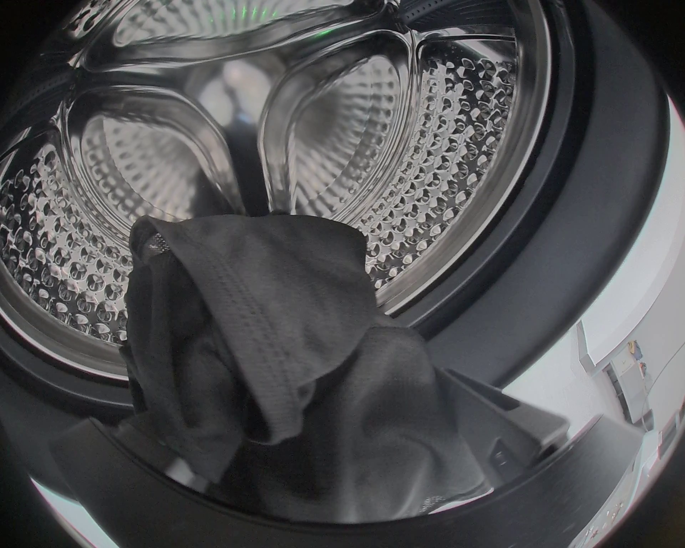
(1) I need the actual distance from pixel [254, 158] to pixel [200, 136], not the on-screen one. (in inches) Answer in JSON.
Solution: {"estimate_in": 2.7}
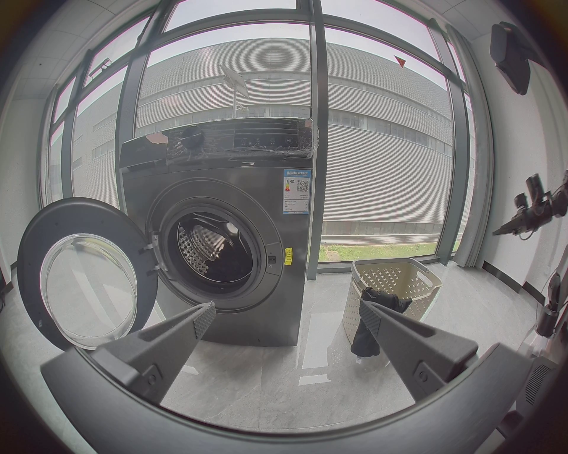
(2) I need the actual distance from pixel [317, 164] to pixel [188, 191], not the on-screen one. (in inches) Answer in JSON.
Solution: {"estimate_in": 27.3}
